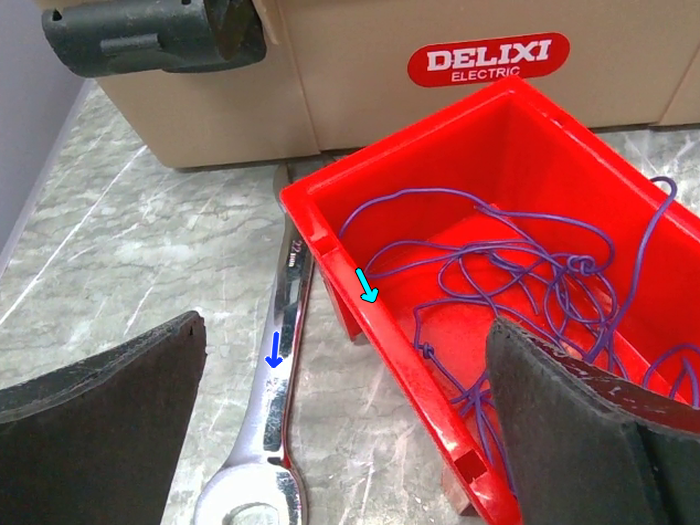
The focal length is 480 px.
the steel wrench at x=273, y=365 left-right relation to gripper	left
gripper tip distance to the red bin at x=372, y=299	0.021 m
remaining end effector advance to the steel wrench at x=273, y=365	0.029 m
